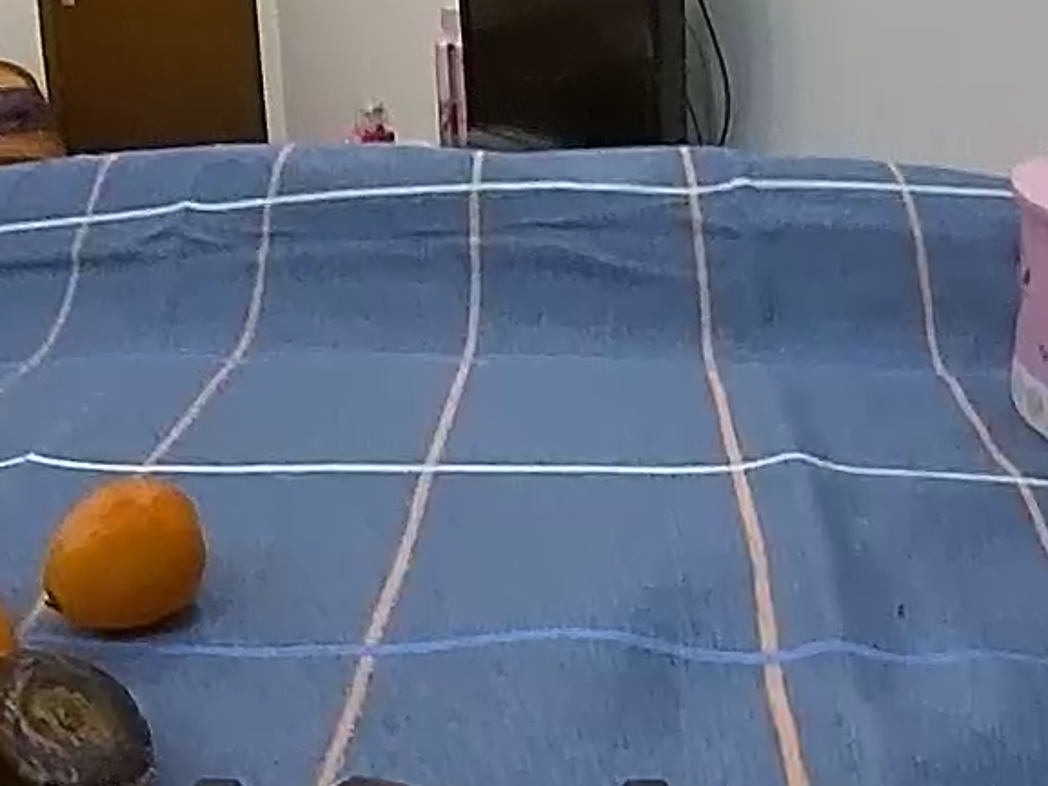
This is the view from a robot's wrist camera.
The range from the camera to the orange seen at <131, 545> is 25.0 centimetres.
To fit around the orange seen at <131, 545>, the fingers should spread 3.8 centimetres.
